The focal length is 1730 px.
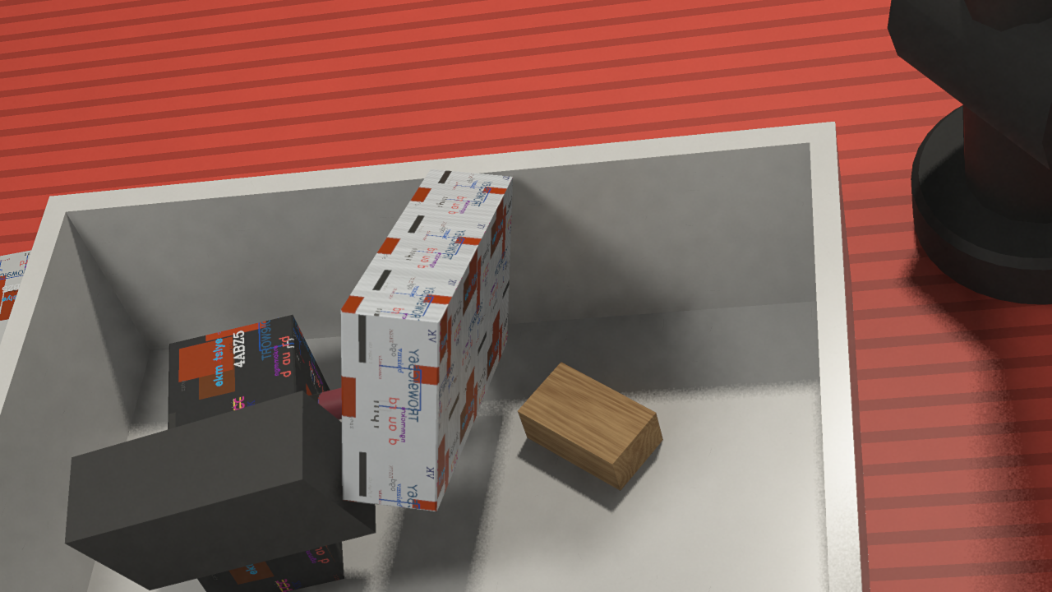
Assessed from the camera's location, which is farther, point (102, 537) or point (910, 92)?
point (910, 92)

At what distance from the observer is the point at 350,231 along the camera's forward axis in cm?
87.6

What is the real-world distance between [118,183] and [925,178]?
1.610 ft

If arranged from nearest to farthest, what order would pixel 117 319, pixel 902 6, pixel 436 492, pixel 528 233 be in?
pixel 436 492 < pixel 902 6 < pixel 528 233 < pixel 117 319

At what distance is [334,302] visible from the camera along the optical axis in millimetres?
923

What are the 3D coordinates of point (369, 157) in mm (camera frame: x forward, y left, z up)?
(1035, 94, 83)

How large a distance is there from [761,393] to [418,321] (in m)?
0.242

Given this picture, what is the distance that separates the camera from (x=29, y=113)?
1130 mm

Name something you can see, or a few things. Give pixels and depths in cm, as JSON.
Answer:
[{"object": "block", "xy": [215, 494], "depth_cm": 71.4}]

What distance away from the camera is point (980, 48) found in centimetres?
77.6

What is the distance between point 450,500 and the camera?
861 mm

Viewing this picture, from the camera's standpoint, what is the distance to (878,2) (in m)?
1.029

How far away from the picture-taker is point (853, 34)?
1.016m

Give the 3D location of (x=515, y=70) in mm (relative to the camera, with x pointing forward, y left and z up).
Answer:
(1058, 6, 138)

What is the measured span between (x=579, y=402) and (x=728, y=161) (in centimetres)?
14.0

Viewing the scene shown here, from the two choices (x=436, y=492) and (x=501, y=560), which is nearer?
(x=436, y=492)

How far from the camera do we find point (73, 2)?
1196 mm

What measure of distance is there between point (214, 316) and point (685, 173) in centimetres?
27.9
